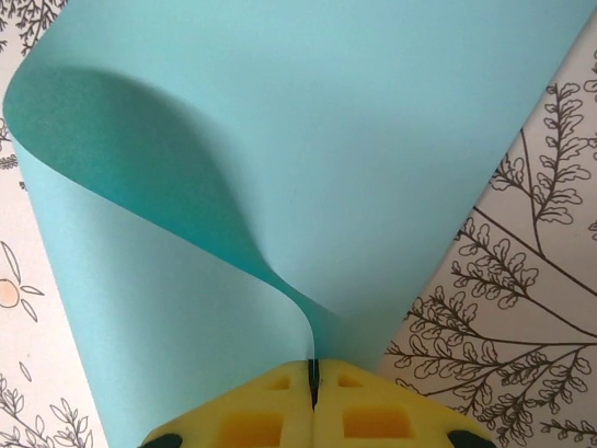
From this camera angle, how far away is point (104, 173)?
10.2 cm

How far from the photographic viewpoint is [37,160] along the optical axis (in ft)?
0.35

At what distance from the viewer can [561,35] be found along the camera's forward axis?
0.255ft

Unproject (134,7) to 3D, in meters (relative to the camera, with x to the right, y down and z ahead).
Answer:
(-0.037, -0.049, 0.096)

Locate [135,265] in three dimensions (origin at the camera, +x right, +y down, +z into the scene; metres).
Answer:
(-0.038, 0.010, 0.099)

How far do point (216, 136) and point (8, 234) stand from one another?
6.5 cm

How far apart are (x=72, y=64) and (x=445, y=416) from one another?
108mm

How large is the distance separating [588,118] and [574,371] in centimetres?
4.9

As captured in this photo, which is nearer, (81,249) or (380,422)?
(380,422)

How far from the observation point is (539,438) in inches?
3.37

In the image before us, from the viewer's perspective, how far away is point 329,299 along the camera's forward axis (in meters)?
0.09

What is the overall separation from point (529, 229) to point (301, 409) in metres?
0.06

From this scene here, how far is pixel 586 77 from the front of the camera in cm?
7.8

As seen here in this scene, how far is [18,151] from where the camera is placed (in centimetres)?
10.8

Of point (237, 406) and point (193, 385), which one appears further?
point (193, 385)

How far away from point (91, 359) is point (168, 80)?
0.07 m

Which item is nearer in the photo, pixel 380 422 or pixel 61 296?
pixel 380 422

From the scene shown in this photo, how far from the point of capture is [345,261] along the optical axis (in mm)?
90

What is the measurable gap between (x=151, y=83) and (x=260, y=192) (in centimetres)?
3.6

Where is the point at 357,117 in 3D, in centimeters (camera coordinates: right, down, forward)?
(1.2, -2.2, 8.7)

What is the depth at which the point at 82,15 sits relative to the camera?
10.0cm
